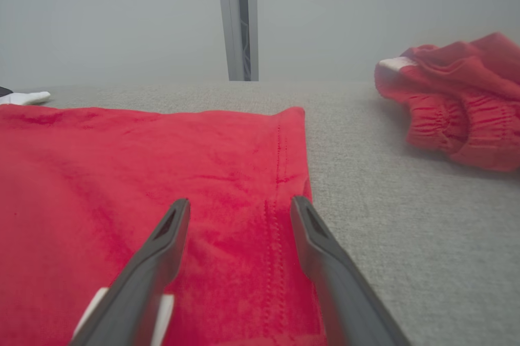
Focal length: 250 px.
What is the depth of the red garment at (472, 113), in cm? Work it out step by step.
Actual span ≈ 6.6 cm
Edges: (462, 162), (490, 35)
Span in the image = sqrt((490 - 462)^2 + (162 - 35)^2) = 130 px
Distance = focal length * actual span / span in the image = 250 * 6.6 / 130 = 12.7 cm
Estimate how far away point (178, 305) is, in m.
0.10
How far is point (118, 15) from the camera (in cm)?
52.9
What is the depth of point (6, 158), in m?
0.18
